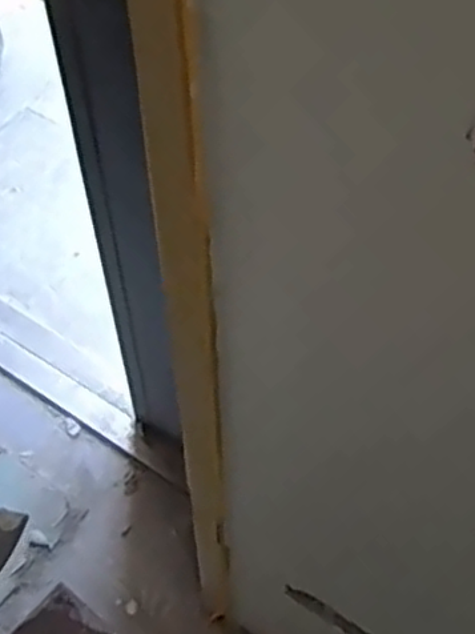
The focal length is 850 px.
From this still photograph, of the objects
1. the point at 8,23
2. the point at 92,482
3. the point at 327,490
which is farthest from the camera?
the point at 8,23

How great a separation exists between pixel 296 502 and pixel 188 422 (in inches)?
23.90

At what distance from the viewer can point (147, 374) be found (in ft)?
5.52

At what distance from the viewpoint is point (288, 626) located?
1.60 m

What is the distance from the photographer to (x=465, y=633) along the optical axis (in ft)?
4.86

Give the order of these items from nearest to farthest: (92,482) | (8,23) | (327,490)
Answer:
(327,490) < (92,482) < (8,23)

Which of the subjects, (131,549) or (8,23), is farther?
(8,23)

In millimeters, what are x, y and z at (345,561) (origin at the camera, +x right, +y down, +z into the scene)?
(204, 463, 1598)

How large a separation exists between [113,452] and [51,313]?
1.442 feet

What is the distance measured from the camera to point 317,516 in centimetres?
161.1

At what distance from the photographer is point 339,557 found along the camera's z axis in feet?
5.25

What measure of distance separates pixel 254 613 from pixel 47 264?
109.0cm

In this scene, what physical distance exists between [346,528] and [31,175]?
1452mm

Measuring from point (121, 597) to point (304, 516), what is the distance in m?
0.40

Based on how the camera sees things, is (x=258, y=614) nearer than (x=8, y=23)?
Yes

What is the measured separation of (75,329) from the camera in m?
2.11

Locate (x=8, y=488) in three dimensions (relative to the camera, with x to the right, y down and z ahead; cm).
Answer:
(-49.6, 37.1, 182.8)

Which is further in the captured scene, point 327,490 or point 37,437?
point 37,437

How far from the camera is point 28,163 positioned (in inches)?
98.88

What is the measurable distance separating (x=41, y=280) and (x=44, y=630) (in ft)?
5.19

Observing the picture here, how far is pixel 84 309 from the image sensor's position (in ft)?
7.04

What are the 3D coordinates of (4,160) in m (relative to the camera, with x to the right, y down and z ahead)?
(-0.681, -0.455, 2.513)

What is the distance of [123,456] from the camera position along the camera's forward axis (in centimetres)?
186.9
